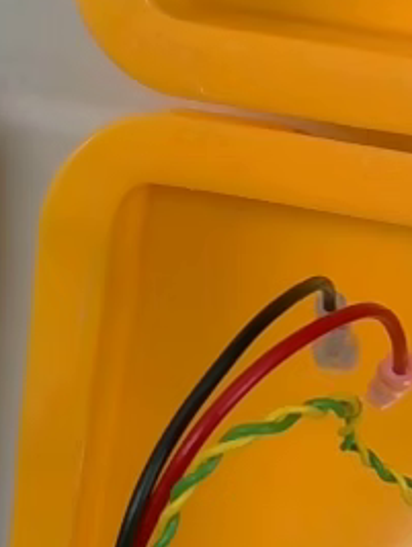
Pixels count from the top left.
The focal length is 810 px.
At what distance from the camera does the surface at (x=23, y=5) appear? A rough figure will do.
0.23 meters

What is the distance between the camera and the surface at (x=285, y=5)? A rough figure will do.
0.23 meters

Is the separation between the surface at (x=13, y=9) and the camera under 0.3 meters?
yes

Give me the range from the camera to the surface at (x=386, y=177). A rough figure will do.
0.18 meters

what is distance of the surface at (x=376, y=500) to the camera
A rough figure will do.
0.27 meters

How far is the surface at (x=230, y=52) located from the surface at (x=13, y=9)? A rough figure will do.
0.09 meters

How far back from the lens is the surface at (x=230, y=52)? A rough figure will do.
0.17 meters

